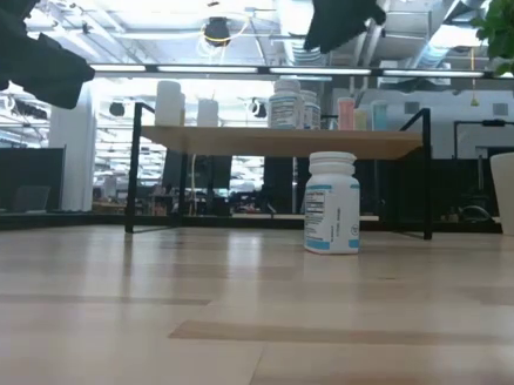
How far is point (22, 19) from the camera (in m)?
0.38
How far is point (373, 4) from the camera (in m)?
0.52
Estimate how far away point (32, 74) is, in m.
0.33
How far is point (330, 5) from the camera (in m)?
0.45
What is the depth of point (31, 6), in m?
0.38
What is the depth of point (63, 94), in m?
0.44
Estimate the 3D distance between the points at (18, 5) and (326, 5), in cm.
31.3
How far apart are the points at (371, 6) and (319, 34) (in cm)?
7.9
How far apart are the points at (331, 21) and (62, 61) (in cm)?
31.2
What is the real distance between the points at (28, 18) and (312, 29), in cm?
32.3
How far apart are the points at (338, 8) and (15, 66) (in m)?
0.33
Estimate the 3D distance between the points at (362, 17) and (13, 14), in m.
0.42
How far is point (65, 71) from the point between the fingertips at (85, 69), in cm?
1.7
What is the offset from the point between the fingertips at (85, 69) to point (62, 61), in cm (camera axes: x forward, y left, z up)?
-1.3, 1.2, 0.4
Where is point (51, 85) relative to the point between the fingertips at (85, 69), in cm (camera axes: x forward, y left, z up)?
1.2, 3.9, -1.1
